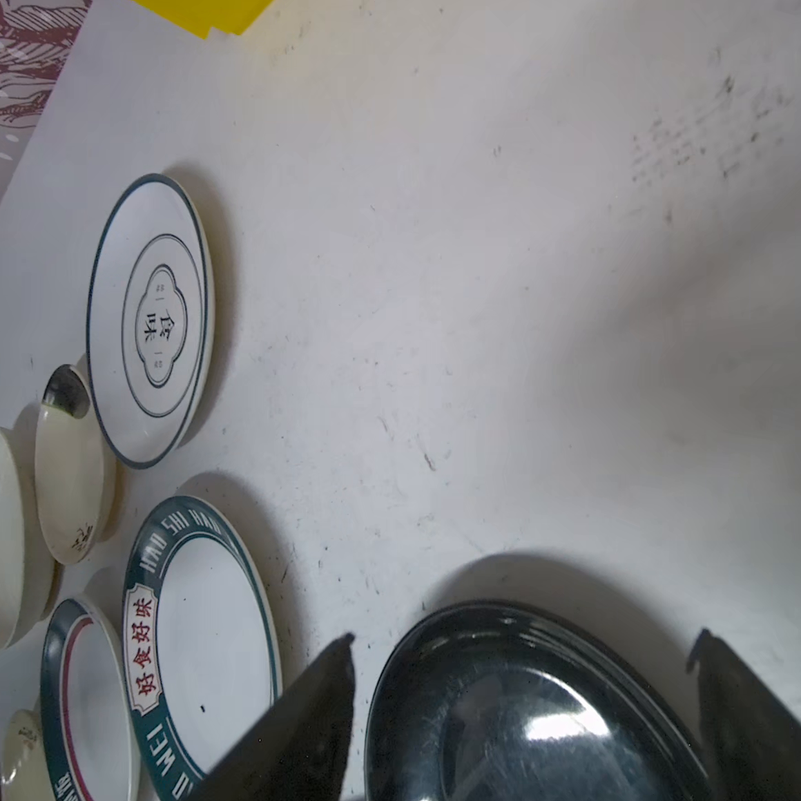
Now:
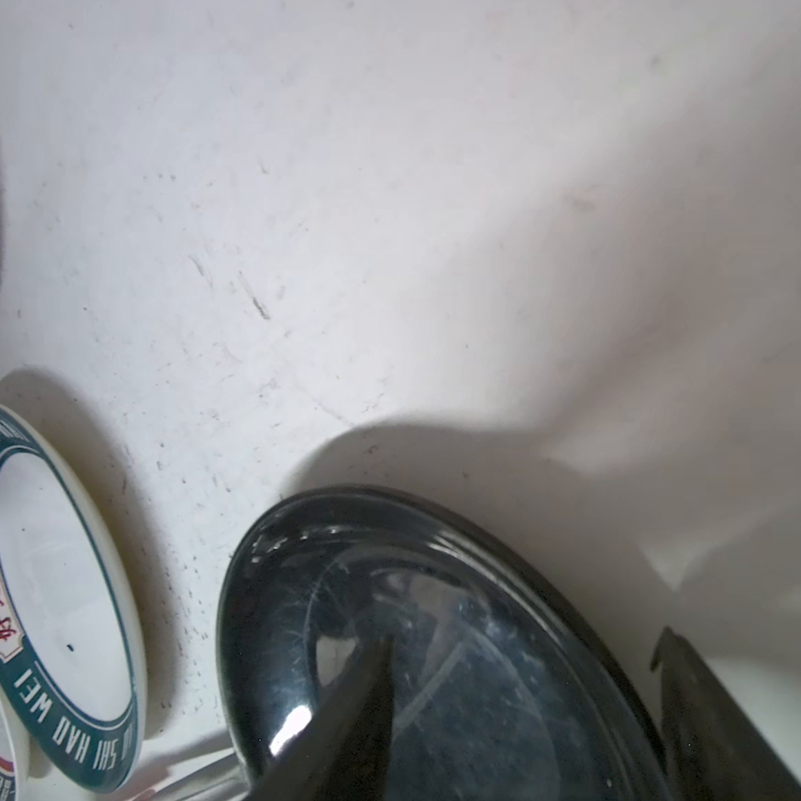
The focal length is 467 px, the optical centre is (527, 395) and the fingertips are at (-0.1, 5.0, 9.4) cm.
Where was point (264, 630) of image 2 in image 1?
[402, 713]
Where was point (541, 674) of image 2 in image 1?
[639, 766]
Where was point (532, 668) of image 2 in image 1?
[630, 761]
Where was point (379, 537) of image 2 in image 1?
[509, 644]
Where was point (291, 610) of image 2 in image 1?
[426, 699]
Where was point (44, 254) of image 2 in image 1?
[257, 394]
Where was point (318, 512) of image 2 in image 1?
[464, 621]
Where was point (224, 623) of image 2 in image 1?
[374, 704]
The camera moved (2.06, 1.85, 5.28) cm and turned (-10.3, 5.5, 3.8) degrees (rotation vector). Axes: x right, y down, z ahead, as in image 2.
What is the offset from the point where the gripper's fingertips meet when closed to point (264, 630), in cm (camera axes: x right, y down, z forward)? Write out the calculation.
Match in image 1: (402, 713)
Lens distortion: small
Without the rotation = (402, 713) rotated by (10.3, -5.5, -3.8) degrees = (385, 617)
Disparity in x = 385 - 264 = 121 px
Pixels from centre = 385 - 527 = -142 px
Depth = (focal length * move right - pixels from centre * move ahead) / disparity = (467 * 2.06 - (-142) * 5.28) / 121 = (962.02 - (-749.76)) / 121 = 1711.78 / 121 = 14.1 cm
Right of the camera ~ -8.0 cm
Down from the camera ~ 6.7 cm
Offset = (right, down, depth) - fingertips = (-8.0, 6.7, 14.1) - (-0.1, 5.0, 9.4) = (-7.9, 1.7, 4.7) cm
Would closing now pinch that exact spot? no
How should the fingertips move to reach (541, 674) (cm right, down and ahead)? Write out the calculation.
Match in image 1: (639, 766)
Lens distortion: small
Without the rotation = (639, 766) rotated by (10.3, -5.5, -3.8) degrees = (601, 634)
Disparity in x = 601 - 541 = 60 px
Pixels from centre = 601 - 527 = 74 px
Depth = (focal length * move right - pixels from centre * move ahead) / disparity = (467 * 2.06 - 74 * 5.28) / 60 = (962.02 - 390.72) / 60 = 571.3 / 60 = 9.5 cm
Right of the camera ~ 0.3 cm
Down from the camera ~ 5.3 cm
Offset = (right, down, depth) - fingertips = (0.3, 5.3, 9.5) - (-0.1, 5.0, 9.4) = (0.4, 0.3, 0.1) cm
Would closing now pinch that exact spot? yes
